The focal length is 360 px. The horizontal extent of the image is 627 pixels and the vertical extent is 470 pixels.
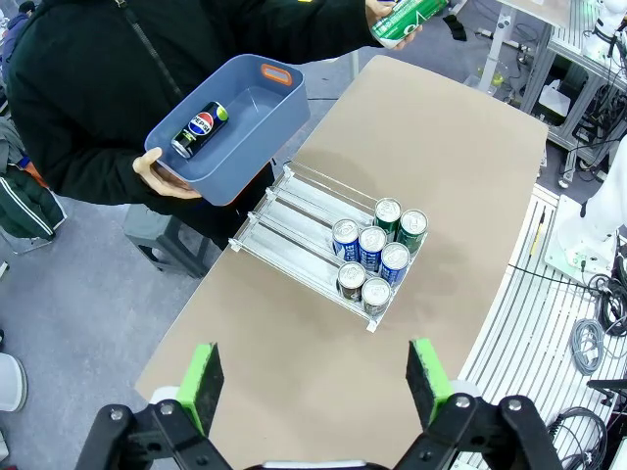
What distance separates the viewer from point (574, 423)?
0.649 metres

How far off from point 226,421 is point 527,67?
2.904 m

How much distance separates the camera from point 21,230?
164.6 cm

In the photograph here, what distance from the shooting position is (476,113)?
891 mm

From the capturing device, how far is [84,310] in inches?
68.80

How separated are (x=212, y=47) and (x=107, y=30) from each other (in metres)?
0.235

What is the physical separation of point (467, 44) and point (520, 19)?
86.7 cm

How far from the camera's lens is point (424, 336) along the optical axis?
0.690m

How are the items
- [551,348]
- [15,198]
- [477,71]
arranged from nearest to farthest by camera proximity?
[551,348], [15,198], [477,71]

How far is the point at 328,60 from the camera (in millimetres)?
2321

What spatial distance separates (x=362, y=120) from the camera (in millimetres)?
917

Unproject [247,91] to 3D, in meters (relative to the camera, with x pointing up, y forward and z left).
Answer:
(0.311, 0.697, 0.144)

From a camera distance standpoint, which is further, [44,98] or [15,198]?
[15,198]

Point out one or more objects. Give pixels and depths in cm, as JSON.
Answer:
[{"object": "dispenser", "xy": [279, 211], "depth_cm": 83.5}]

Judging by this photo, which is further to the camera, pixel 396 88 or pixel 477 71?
pixel 477 71

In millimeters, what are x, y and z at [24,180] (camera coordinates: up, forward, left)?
(341, 1565, 1734)

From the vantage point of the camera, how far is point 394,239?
0.715 m

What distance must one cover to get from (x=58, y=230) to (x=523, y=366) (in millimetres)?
2677
